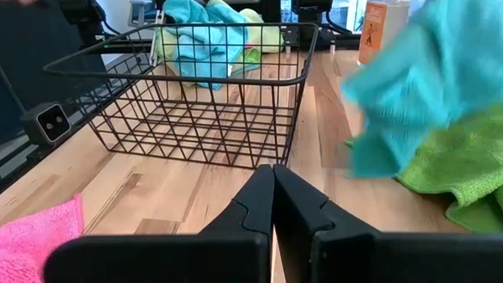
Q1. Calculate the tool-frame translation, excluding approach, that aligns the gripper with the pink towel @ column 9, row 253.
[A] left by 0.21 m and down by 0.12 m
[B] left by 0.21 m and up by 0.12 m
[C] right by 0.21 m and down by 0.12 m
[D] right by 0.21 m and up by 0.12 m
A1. A

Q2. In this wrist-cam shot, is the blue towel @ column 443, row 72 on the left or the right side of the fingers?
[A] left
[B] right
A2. B

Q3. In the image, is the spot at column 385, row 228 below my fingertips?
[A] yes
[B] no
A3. A

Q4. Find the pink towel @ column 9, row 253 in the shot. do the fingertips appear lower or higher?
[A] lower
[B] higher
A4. B

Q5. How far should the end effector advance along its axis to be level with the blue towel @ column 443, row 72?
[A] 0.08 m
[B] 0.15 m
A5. B

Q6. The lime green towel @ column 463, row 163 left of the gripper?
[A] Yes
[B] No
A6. B

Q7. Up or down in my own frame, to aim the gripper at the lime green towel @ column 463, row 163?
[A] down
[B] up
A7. A

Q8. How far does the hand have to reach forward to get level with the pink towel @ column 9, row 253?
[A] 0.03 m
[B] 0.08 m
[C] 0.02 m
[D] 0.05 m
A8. B

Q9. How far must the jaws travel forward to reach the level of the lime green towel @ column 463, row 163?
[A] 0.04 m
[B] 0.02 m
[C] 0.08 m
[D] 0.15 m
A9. D

